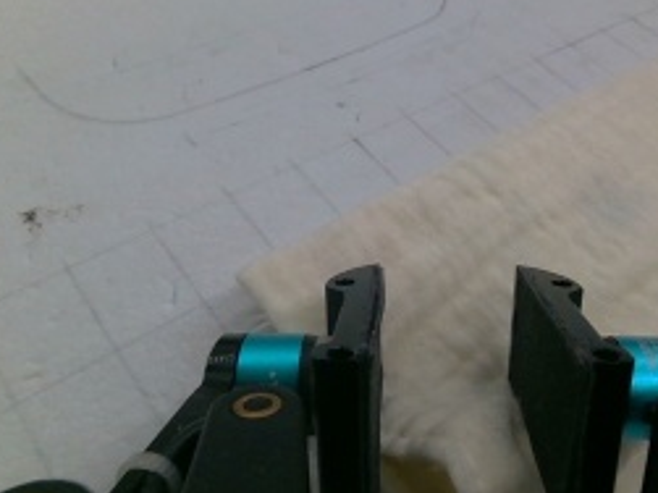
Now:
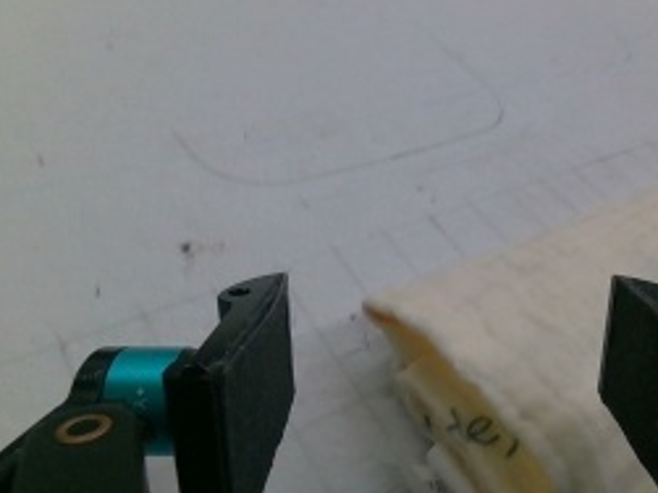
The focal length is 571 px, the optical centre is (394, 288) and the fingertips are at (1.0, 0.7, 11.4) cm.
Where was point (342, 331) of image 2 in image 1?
[237, 301]
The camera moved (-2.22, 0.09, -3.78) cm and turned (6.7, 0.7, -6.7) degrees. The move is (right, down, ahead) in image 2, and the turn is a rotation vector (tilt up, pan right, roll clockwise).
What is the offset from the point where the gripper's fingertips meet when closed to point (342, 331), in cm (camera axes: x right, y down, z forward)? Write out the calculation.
Match in image 1: (237, 301)
Lens distortion: small
With the camera's turn undone = (237, 301) rotated by (-6.7, -0.7, 6.7) degrees = (224, 349)
Disparity in x = 224 - 342 = -118 px
Pixels from centre = 224 - 394 = -170 px
Depth = (focal length * move right - pixels from centre * move ahead) / disparity = (571 * (-2.22) - (-170) * (-3.78)) / (-118) = (-1267.62 - 642.6) / (-118) = -1910.22 / (-118) = 16.2 cm
Right of the camera = (x - centre x) * depth / focal length = (342 - 394) * 16.2 / 571 = -1.5 cm
Down from the camera = (y - centre y) * depth / focal length = (331 - 288) * 16.2 / 571 = 1.2 cm
Offset = (right, down, depth) - fingertips = (-1.5, 1.2, 16.2) - (1.0, 0.7, 11.4) = (-2.5, 0.5, 4.8) cm
If I closed now, would that point be between the fingertips? no
